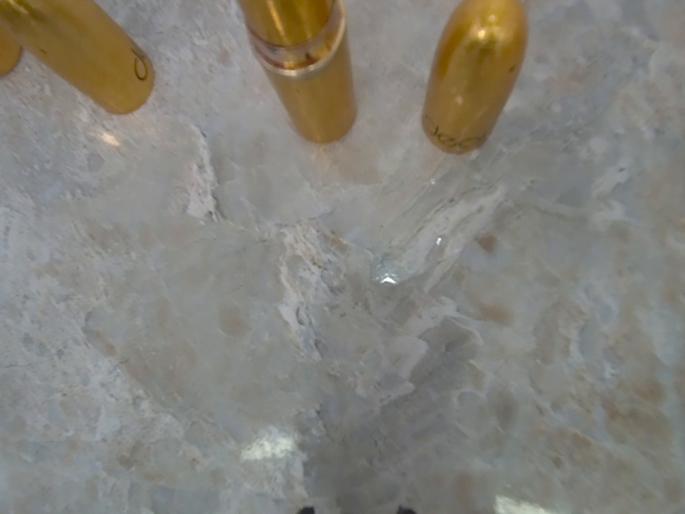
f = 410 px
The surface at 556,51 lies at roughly 11.3 centimeters from the camera.
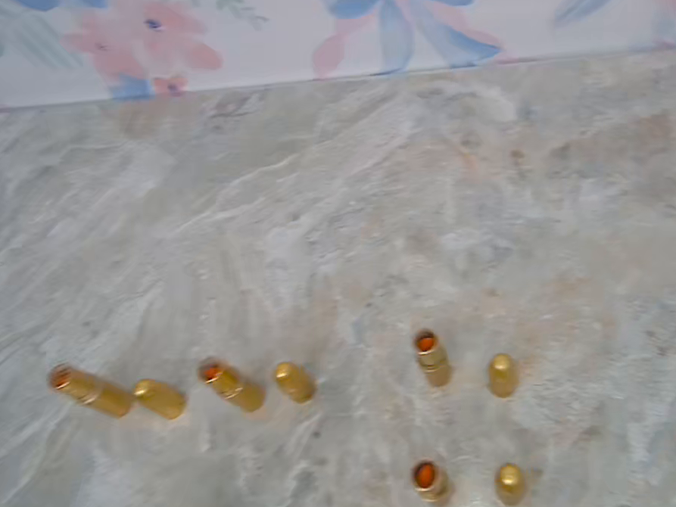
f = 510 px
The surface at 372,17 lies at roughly 48.8 centimeters from the camera.
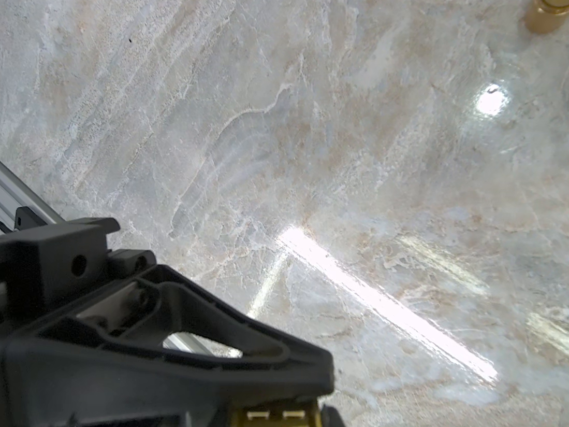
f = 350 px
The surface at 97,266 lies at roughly 12.6 centimeters from the camera.
